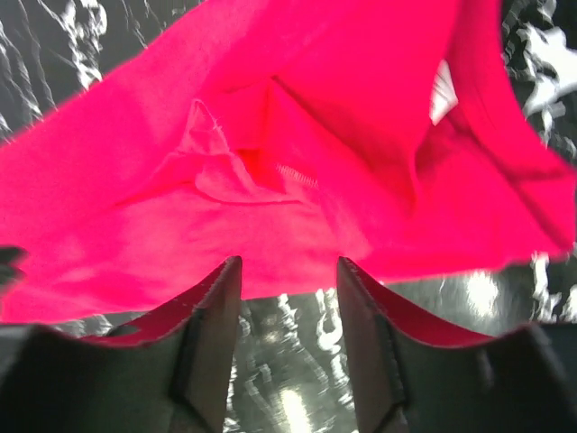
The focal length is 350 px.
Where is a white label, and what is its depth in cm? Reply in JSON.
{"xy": [439, 90], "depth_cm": 19.6}
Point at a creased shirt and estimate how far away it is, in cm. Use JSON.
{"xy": [297, 171], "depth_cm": 24.2}
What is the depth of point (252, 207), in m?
0.286
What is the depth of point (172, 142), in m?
0.298
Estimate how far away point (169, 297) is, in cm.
34.9
